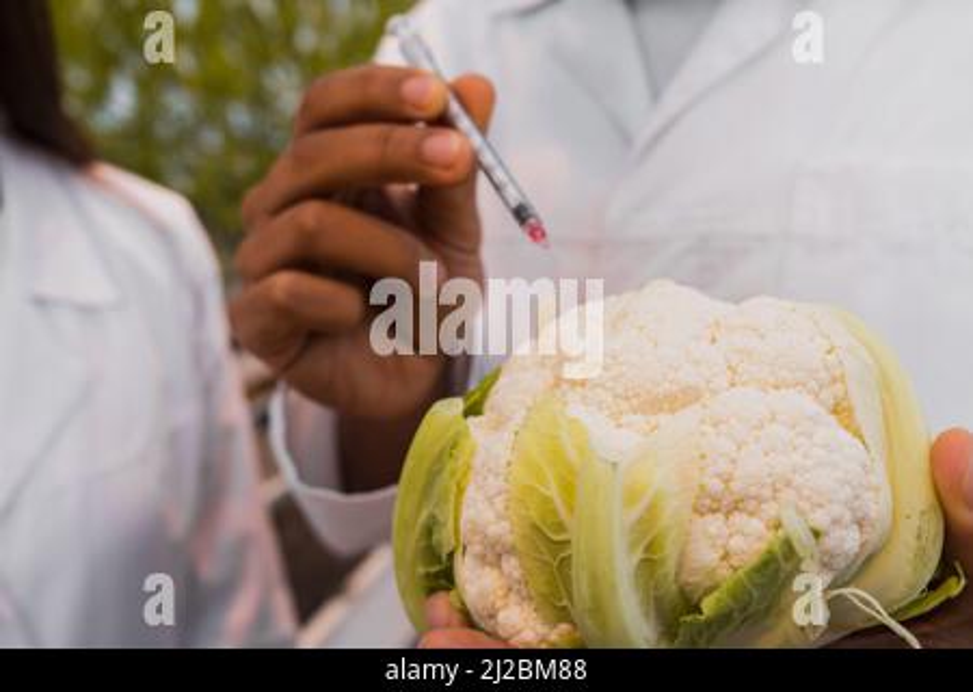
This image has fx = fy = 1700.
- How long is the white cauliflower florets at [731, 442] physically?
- 13.7 centimeters.
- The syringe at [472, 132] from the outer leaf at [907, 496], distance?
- 20.8 centimeters.
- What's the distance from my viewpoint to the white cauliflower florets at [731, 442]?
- 53.2 centimeters.
